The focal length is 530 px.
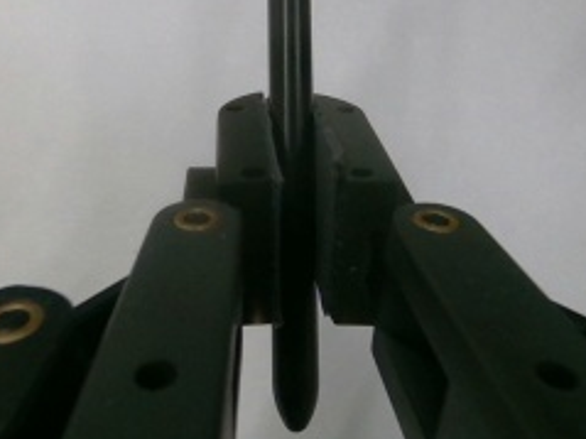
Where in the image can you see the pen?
(290,82)

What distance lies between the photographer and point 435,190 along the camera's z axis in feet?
0.563

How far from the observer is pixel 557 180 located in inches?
6.72

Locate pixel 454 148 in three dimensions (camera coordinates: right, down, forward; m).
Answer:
(0.053, -0.023, 0.177)

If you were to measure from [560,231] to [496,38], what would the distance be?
76mm

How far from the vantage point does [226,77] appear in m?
0.195

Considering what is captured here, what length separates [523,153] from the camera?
17.5cm

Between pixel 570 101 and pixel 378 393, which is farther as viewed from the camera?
pixel 570 101

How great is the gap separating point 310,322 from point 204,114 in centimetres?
10.8

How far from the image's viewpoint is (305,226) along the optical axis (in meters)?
0.095

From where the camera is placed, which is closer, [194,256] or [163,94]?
[194,256]

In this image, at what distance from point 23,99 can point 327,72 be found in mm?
118

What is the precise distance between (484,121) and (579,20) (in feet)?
0.188

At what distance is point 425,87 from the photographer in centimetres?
18.8

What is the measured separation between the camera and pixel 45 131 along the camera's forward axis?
19.1 cm

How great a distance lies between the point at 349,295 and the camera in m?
0.079

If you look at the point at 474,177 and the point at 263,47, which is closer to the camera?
the point at 474,177

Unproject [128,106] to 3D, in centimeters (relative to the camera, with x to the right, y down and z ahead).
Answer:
(-6.1, -4.2, 19.3)
